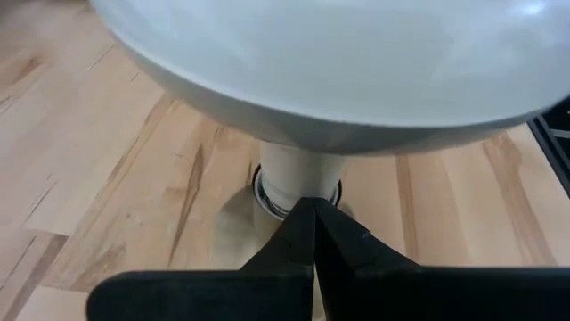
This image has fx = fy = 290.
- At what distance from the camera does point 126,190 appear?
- around 210mm
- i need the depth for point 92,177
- around 215mm
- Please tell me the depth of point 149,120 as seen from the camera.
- around 255mm
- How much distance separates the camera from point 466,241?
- around 202mm
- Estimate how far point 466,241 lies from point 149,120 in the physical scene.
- around 271mm
